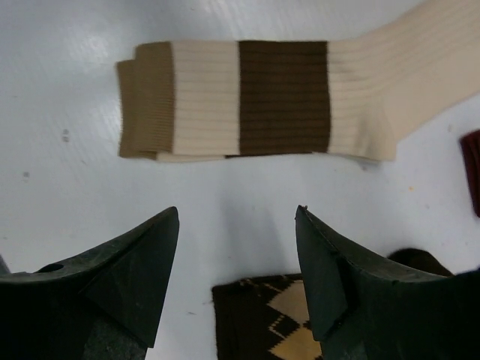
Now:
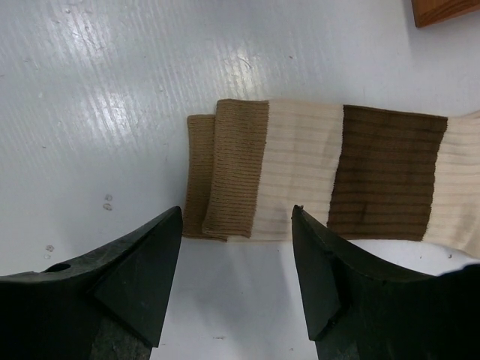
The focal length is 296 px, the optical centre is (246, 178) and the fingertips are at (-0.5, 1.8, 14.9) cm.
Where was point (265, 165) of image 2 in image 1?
[178, 94]
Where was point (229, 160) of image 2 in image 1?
[148, 92]
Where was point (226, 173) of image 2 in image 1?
[146, 102]
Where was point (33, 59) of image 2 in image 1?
out of view
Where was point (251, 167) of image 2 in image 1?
[166, 95]
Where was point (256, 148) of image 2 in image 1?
[168, 81]
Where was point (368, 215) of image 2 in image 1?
[275, 131]
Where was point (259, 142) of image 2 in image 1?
[170, 75]
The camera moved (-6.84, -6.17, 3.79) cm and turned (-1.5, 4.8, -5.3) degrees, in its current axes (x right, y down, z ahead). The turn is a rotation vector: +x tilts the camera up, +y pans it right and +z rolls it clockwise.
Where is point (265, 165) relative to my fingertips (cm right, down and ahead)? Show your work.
Match in image 1: (178, 94)
Lens distortion: small
Without the rotation = (178, 94) rotated by (1.5, -4.8, 5.3) degrees = (159, 76)
Shift in x = 159 − 265 = -106 px
Pixels from centre = 159 − 246 = -87 px
Depth = (focal length × move right − pixels from centre × move ahead) ÷ shift = (296 × (-6.84) − (-87) × 3.79) ÷ (-106) = (-2024.64 − (-329.73)) ÷ (-106) = -1694.91 ÷ (-106) = 16.0 cm
Right of the camera = (x − centre x) × depth ÷ focal length = (265 − 246) × 16.0 ÷ 296 = 1.0 cm
Down from the camera = (y − centre y) × depth ÷ focal length = (165 − 178) × 16.0 ÷ 296 = -0.7 cm
From the fingertips = (right, down, depth) − fingertips = (1.0, -0.7, 16.0) − (-0.5, 1.8, 14.9) = (1.5, -2.5, 1.1) cm
Would the fingertips close on that exact spot? no
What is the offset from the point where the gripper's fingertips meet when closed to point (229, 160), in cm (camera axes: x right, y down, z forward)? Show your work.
Match in image 1: (148, 92)
Lens distortion: small
Without the rotation = (148, 92) rotated by (1.5, -4.8, 5.3) degrees = (128, 70)
Shift in x = 128 − 229 = -101 px
Pixels from centre = 128 − 246 = -118 px
Depth = (focal length × move right − pixels from centre × move ahead) ÷ shift = (296 × (-6.84) − (-118) × 3.79) ÷ (-101) = (-2024.64 − (-447.22)) ÷ (-101) = -1577.42 ÷ (-101) = 15.6 cm
Right of the camera = (x − centre x) × depth ÷ focal length = (229 − 246) × 15.6 ÷ 296 = -0.9 cm
Down from the camera = (y − centre y) × depth ÷ focal length = (160 − 178) × 15.6 ÷ 296 = -0.9 cm
From the fingertips = (right, down, depth) − fingertips = (-0.9, -0.9, 15.6) − (-0.5, 1.8, 14.9) = (-0.4, -2.7, 0.7) cm
Would the fingertips close on that exact spot? no
